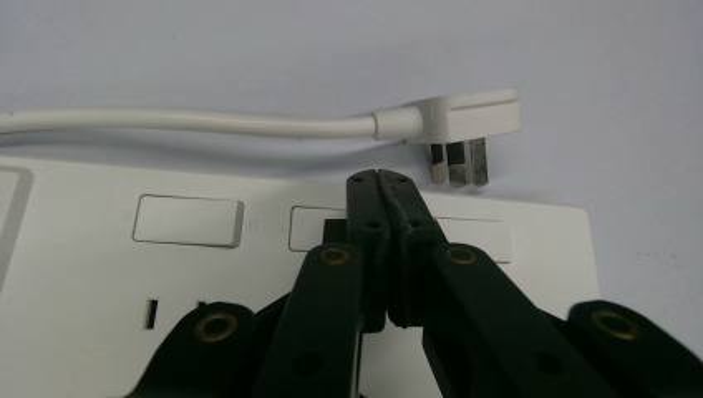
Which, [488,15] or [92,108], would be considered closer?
[92,108]

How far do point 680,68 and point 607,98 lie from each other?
0.06 metres

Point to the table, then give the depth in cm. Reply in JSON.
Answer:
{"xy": [581, 50], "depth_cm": 18.7}

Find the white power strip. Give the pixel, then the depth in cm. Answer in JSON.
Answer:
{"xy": [98, 274], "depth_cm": 9.7}

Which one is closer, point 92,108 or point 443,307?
point 443,307

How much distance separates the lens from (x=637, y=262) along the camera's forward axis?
0.508ft

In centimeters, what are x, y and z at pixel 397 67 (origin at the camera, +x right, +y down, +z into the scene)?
(2.1, -6.0, 16.3)

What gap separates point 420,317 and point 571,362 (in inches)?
1.30

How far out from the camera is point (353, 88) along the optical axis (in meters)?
0.16

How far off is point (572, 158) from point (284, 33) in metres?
0.14

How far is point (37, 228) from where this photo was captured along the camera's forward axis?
0.320 feet

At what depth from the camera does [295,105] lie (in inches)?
5.88

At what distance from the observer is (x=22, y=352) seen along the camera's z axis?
90 millimetres

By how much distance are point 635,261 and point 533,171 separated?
5.8 centimetres

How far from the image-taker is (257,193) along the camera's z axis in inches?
4.35

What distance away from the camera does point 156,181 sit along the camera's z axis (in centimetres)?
10.6

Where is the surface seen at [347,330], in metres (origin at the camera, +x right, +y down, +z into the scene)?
(-0.001, 0.020, 0.055)

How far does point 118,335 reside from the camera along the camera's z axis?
0.09 m

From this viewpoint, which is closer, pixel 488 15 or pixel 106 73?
pixel 106 73

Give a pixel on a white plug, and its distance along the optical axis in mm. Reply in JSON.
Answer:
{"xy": [465, 116], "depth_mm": 121}
